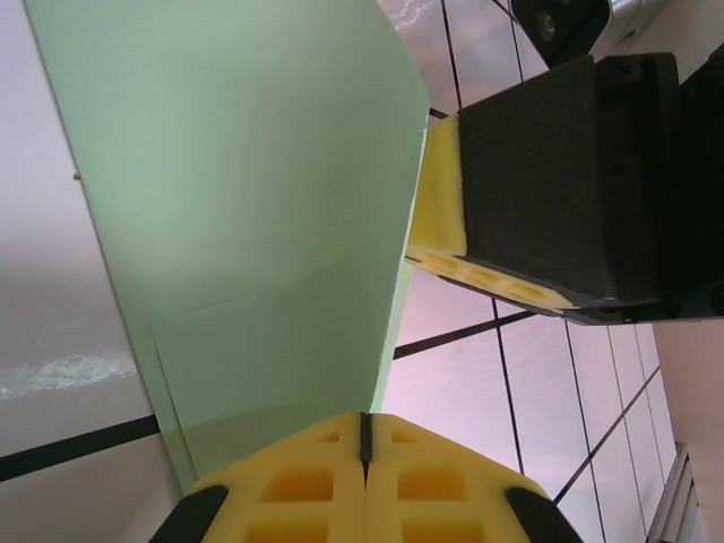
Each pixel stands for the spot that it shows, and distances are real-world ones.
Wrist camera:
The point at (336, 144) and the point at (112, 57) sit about 5.8 centimeters from each other.
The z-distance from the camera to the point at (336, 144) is 13.0 centimeters.
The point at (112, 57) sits 9.9 centimeters from the camera.
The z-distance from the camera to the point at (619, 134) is 10.7 centimeters.
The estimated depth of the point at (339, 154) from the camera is 12.9 centimeters.
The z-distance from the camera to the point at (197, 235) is 11.0 centimeters.
